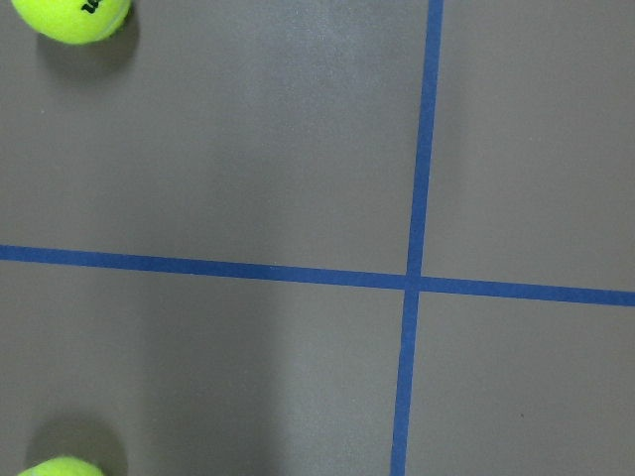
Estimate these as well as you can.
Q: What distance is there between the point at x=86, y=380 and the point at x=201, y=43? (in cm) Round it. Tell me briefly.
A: approx 24 cm
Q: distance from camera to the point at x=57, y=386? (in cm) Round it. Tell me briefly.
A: Roughly 31 cm.
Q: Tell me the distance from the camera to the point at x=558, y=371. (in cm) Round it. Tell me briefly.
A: 31 cm from the camera.
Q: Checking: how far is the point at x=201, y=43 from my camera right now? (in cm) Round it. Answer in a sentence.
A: It's 31 cm away.
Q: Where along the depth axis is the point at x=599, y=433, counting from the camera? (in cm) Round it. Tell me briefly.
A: 31 cm.
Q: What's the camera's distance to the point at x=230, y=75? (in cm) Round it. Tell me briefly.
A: 31 cm, roughly.
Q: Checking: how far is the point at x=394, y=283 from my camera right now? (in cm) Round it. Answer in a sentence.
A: I'd say 31 cm.
